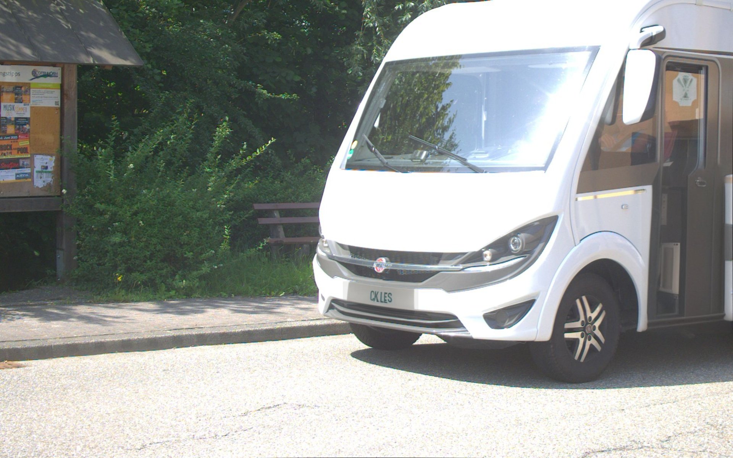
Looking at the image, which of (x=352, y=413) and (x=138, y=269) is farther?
(x=138, y=269)

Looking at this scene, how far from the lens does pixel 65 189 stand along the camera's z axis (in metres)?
12.0

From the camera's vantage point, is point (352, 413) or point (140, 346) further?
point (140, 346)

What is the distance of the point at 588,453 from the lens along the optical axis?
260 inches

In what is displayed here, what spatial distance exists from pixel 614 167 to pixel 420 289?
5.41 feet

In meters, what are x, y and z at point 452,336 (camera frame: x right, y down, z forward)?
(0.69, 0.87, 10.15)

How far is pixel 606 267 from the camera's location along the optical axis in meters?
8.41

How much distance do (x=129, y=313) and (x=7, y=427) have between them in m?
3.87

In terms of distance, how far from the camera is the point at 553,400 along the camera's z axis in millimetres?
8042

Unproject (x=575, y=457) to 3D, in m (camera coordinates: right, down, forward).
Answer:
(1.06, 1.16, 6.56)

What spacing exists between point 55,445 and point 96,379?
6.39ft

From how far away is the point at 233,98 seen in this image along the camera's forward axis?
15.1 meters

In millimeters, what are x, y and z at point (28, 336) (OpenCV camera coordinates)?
(-2371, 788, 9254)

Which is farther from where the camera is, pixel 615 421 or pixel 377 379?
pixel 377 379

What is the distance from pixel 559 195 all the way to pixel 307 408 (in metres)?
2.25

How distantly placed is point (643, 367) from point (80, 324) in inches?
163

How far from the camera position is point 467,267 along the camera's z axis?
8729 mm

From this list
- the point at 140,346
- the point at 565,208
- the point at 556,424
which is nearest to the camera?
the point at 556,424

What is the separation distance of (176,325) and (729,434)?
453 centimetres

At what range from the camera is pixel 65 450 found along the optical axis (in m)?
6.30

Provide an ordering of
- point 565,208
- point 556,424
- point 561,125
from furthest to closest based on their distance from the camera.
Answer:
point 561,125 → point 565,208 → point 556,424

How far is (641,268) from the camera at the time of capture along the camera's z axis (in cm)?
867

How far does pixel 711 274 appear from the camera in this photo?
29.7ft
